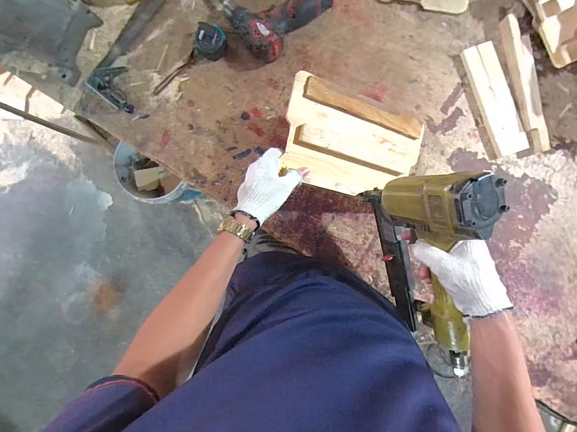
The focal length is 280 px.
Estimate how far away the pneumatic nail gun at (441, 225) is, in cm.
43.6
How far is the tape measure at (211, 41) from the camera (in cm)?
59.3
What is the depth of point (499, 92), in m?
0.567
